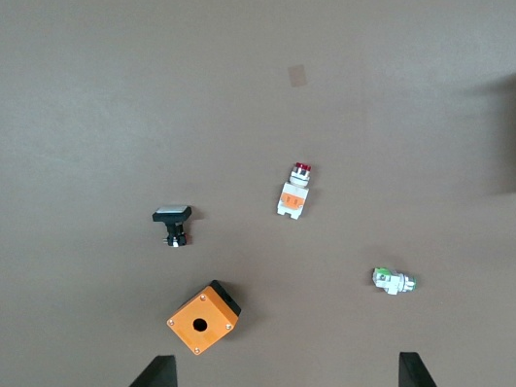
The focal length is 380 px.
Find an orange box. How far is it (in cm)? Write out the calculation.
Location: (206, 318)
Endpoints: (181, 339), (231, 297)
Apparent size = sqrt((231 - 181)^2 + (339 - 297)^2) = 65 px
True size ≈ 9.6 cm
Distance = focal length * true size / apparent size = 380 * 9.6 / 65 = 56.1 cm
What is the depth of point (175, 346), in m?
0.64
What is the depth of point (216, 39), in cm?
54.5
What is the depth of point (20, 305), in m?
0.62
